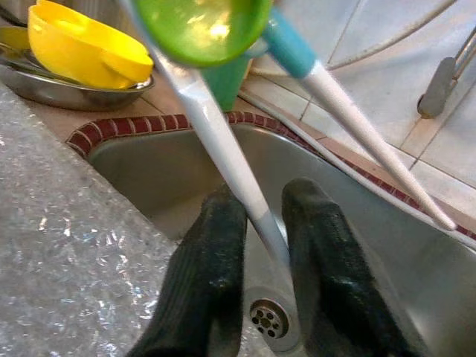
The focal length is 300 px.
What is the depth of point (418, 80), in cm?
41.8
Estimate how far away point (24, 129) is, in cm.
18.4
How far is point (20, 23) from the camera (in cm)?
40.0
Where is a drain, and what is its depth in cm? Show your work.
Pixel: (268, 315)
Endpoints: (253, 303), (285, 334)
Size in pixels = √((285 - 253)² + (334 - 303)²) = 45 px
True size ≈ 5.0 cm
Depth = focal length × true size / size in pixels = 300 × 5.0 / 45 = 33.3 cm
